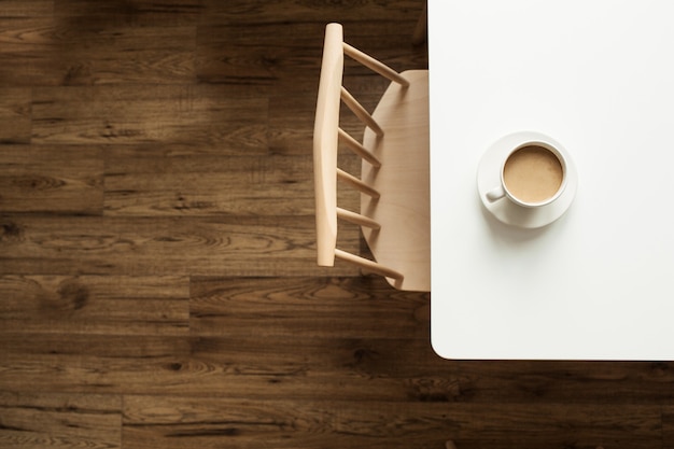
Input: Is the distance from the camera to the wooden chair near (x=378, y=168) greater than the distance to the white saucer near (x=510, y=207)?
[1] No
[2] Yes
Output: 2
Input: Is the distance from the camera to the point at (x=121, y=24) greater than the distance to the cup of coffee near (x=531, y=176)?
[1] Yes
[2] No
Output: 1
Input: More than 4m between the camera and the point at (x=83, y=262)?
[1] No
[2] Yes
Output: 1
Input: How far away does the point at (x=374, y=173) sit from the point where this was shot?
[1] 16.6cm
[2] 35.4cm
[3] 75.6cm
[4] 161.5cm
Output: 4
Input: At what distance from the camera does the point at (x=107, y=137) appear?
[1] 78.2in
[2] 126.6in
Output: 1
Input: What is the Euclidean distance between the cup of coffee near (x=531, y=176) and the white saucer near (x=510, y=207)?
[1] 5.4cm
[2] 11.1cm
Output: 1
